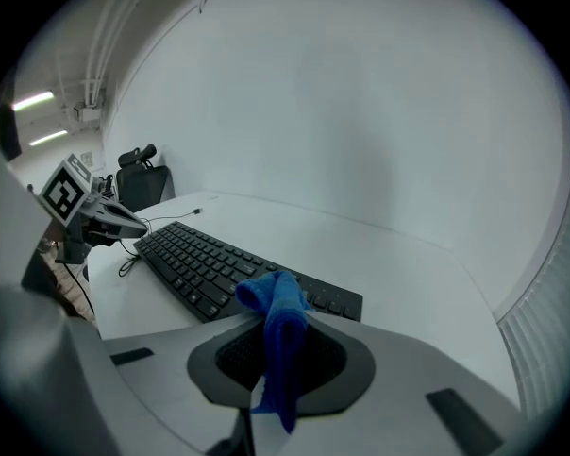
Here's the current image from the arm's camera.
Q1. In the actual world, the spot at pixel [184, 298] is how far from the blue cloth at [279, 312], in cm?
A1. 17.7 cm.

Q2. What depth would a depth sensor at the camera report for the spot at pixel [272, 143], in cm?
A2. 49.9 cm.

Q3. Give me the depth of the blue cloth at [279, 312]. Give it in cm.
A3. 7.7 cm.

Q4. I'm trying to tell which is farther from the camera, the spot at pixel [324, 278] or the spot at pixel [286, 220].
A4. The spot at pixel [286, 220].

